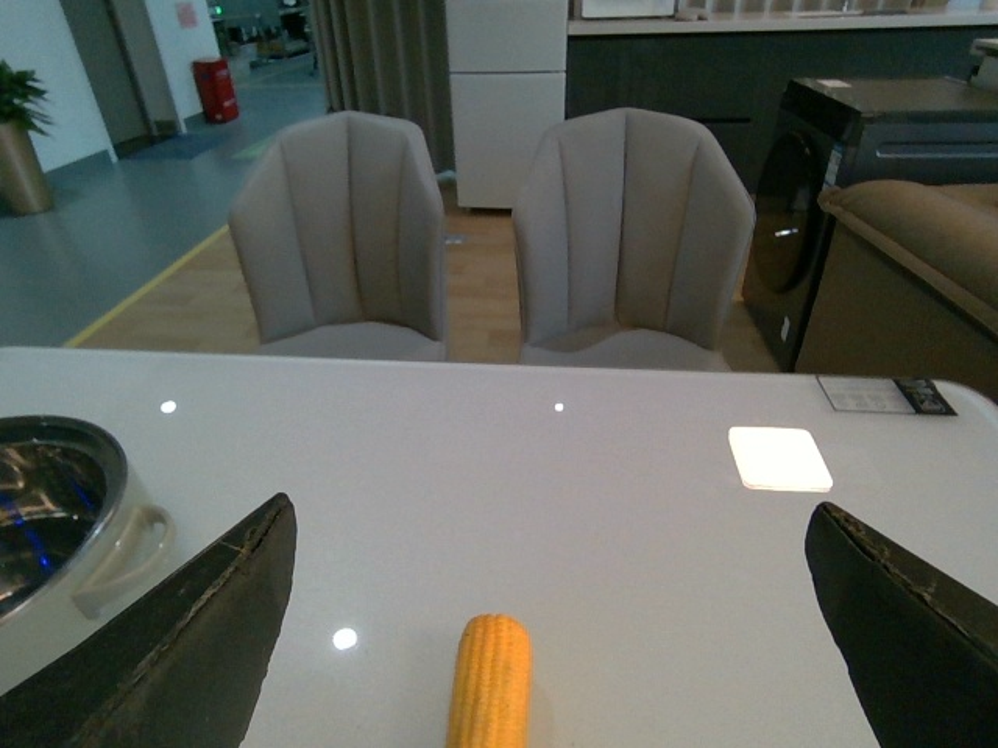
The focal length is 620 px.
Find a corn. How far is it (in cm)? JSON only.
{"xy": [490, 700], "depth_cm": 36.8}
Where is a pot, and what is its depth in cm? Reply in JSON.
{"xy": [119, 541], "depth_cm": 39.4}
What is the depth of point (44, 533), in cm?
49.0
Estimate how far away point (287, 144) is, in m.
1.163
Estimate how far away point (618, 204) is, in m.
1.163
